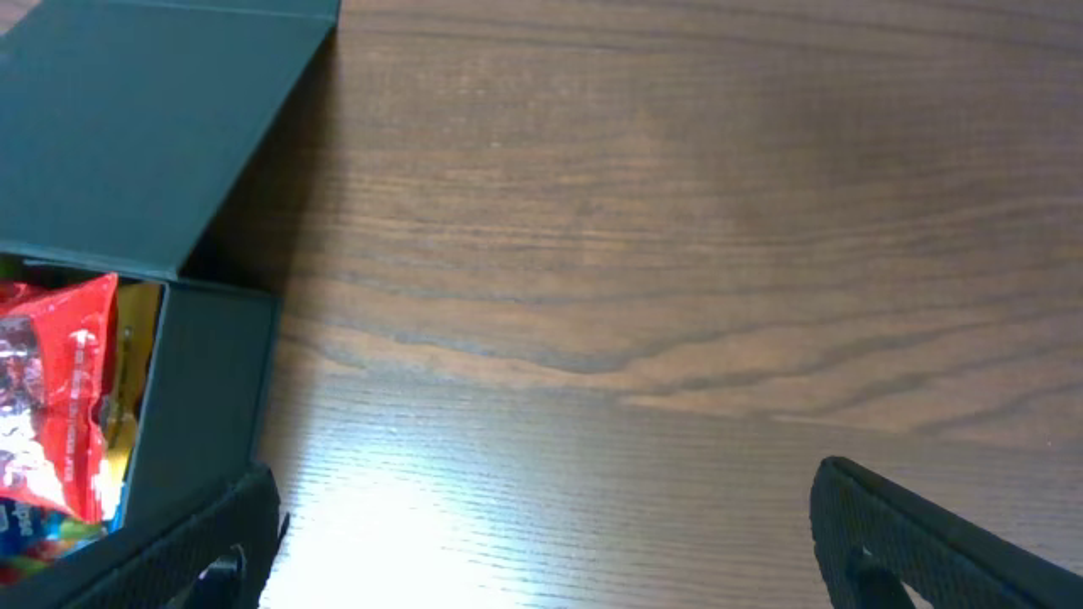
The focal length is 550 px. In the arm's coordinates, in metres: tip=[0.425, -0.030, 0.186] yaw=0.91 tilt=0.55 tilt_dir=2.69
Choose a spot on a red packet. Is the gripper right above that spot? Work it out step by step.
Red packet: pixel (58, 322)
Where the gripper would land: (584, 407)
Gap right in the image: about -0.230 m
Gap up in the image: about 0.040 m
Image right, in the arm's axes = (cos(yaw), sin(yaw)) = (cos(0.91), sin(0.91)) = (0.614, 0.790)
Image up, in the arm's axes = (-sin(yaw), cos(yaw)) = (-0.790, 0.614)
Move = gap right * image right + gap up * image up = -0.230 * (0.614, 0.790) + 0.040 * (-0.790, 0.614) = (-0.173, -0.157) m
New position = tip + move = (0.425, -0.030) + (-0.173, -0.157) = (0.252, -0.187) m
Length of the move = sqrt((-0.173)^2 + (-0.157)^2) = 0.234 m
Lined up (within 0.02 m)? 0.234 >= 0.02, so no
